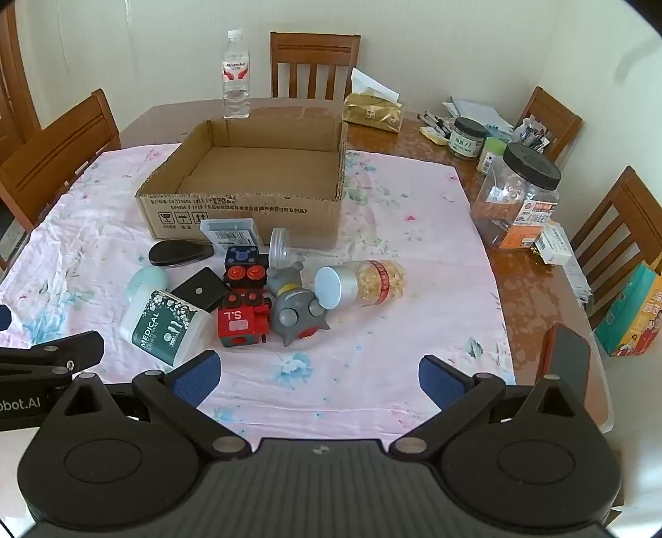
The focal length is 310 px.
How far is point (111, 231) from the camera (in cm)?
38.0
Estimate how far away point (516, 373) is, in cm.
28.9
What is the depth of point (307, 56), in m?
1.065
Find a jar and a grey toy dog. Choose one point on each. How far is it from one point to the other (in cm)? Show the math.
Jar: at (518, 197), depth ≈ 33.7 cm
Grey toy dog: at (297, 314), depth ≈ 28.5 cm
Offset in the image plane ≈ 31.8 cm
Depth offset = 33.7 − 28.5 = 5.2 cm
Straight-line distance = √(offset in the image plane² + depth offset²) = √(31.8² + 5.2²) = 32.2 cm
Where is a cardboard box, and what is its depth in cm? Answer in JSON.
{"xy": [274, 171], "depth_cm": 46.5}
